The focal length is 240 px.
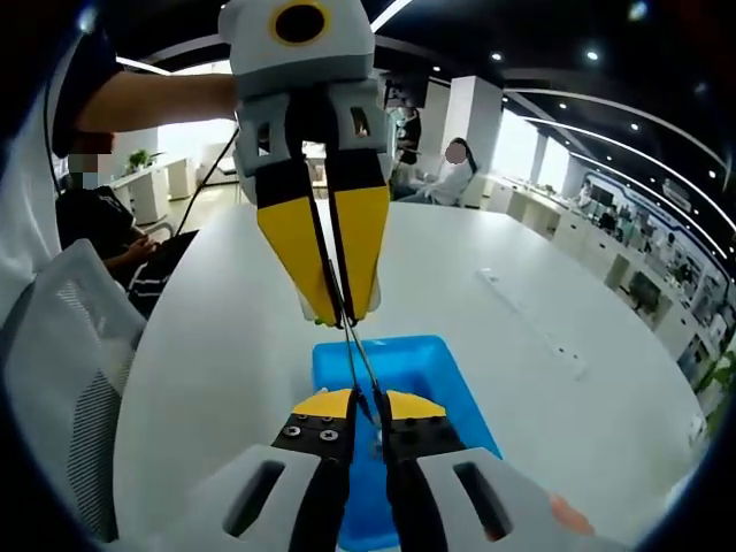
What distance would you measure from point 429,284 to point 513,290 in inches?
7.34

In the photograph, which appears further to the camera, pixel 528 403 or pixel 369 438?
pixel 528 403

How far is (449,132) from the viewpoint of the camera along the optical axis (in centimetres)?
347.9

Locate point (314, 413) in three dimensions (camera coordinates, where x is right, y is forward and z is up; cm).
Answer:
(-2.1, 8.1, -5.0)

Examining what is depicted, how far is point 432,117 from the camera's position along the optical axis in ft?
11.22

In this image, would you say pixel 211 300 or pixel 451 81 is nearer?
pixel 211 300

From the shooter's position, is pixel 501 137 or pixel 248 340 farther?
pixel 501 137

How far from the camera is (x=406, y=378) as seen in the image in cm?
23.5

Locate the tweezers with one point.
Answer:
(366, 360)

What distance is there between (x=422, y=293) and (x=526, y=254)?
45.2cm

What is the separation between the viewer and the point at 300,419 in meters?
0.07

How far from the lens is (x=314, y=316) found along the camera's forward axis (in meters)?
0.08

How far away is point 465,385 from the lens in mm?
178

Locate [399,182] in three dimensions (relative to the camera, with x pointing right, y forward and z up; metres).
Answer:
(0.305, 2.408, 1.045)

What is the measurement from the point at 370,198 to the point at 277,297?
0.27 meters

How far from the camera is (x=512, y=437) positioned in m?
0.18

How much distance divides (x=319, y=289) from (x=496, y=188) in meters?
3.48

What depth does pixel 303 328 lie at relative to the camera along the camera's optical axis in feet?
0.92
